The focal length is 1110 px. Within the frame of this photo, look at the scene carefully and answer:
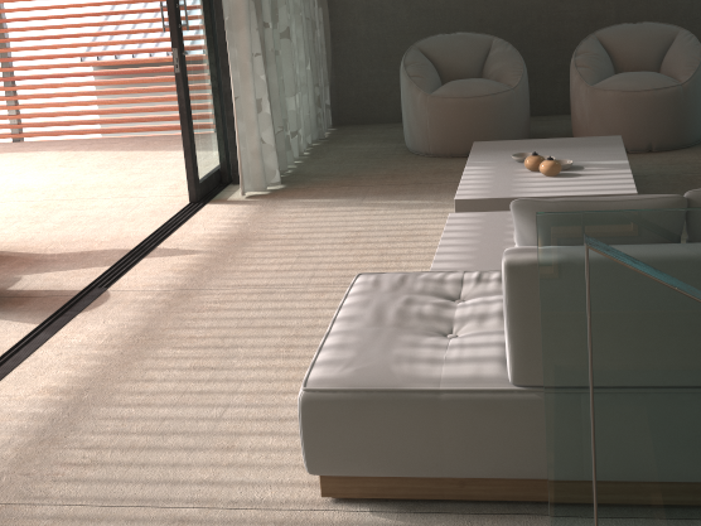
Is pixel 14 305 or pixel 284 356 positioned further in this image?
pixel 14 305

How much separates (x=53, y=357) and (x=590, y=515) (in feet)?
8.71

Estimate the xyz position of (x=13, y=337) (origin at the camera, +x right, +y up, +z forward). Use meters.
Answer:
(-1.50, -0.33, 4.99)

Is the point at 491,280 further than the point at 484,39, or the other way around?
the point at 484,39

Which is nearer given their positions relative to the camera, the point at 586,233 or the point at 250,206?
the point at 586,233

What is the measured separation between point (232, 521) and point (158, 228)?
3463 mm

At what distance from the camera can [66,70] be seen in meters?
15.5

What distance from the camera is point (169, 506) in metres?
3.39

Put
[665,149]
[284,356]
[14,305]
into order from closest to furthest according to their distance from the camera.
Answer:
[284,356]
[14,305]
[665,149]

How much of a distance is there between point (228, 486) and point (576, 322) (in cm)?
139

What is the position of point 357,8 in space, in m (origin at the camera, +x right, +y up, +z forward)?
(0.06, 2.08, 8.98)

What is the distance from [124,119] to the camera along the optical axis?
9.73 metres

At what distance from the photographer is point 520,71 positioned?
784cm

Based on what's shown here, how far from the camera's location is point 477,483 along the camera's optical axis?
3.23 meters

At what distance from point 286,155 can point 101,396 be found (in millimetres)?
3872

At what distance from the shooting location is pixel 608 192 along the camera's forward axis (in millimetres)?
5511

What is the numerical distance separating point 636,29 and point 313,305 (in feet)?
13.2

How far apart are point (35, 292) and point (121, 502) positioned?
241cm

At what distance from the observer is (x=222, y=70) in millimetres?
7244

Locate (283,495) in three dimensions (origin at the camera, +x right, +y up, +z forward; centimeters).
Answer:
(-20, -69, 340)

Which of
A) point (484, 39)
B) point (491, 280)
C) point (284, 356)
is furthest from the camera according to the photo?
point (484, 39)

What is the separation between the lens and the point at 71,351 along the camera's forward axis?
471 centimetres

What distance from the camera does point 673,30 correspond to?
777 cm
